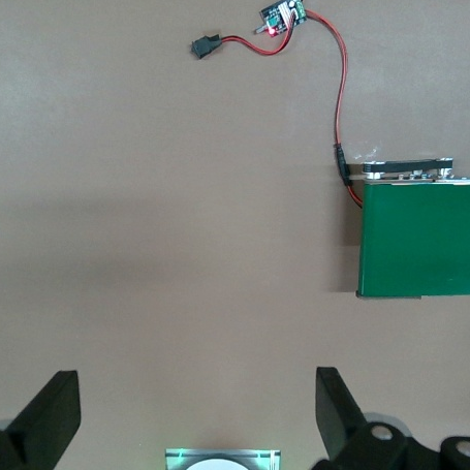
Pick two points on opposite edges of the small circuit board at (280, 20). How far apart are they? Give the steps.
Actual size ≈ 3.5 cm
Endpoints: (273, 4), (285, 30)
Apparent size = √((285 - 273)² + (30 - 4)²) = 29 px
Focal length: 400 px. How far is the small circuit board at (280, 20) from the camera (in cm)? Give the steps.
Depth = focal length · actual size / apparent size = 400 · 3.5 / 29 = 48.3 cm
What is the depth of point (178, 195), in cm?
57.1
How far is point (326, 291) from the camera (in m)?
0.60
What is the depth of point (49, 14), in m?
0.52
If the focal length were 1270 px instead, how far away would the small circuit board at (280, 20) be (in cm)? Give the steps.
Depth = focal length · actual size / apparent size = 1270 · 3.5 / 29 = 153.3 cm
